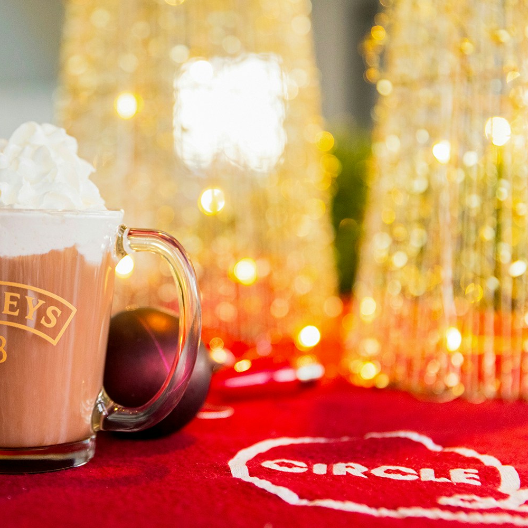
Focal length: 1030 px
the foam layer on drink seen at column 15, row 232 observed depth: 40.5 centimetres
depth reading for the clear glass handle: 42.9 centimetres
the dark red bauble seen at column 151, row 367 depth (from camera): 46.8 centimetres
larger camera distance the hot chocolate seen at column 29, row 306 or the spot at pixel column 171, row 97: the spot at pixel column 171, row 97
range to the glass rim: 40.4 centimetres
